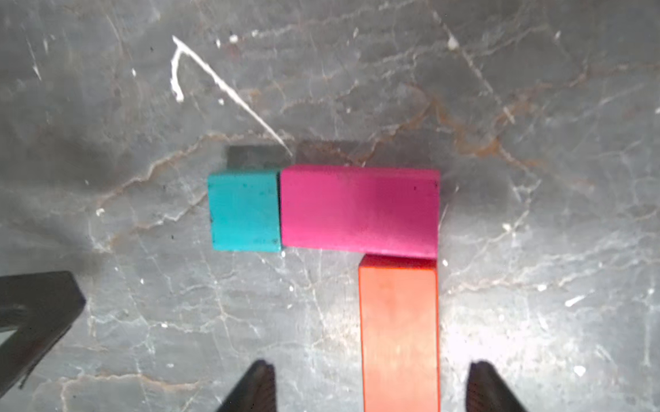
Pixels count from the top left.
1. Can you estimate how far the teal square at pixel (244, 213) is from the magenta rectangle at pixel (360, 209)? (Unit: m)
0.047 meters
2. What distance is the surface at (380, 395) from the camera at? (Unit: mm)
156 millimeters
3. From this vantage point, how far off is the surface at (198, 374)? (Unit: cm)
20.1 centimeters
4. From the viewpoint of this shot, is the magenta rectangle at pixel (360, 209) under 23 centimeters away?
Yes
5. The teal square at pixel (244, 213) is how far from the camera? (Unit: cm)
15.9 centimeters
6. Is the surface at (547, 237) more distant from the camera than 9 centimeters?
Yes
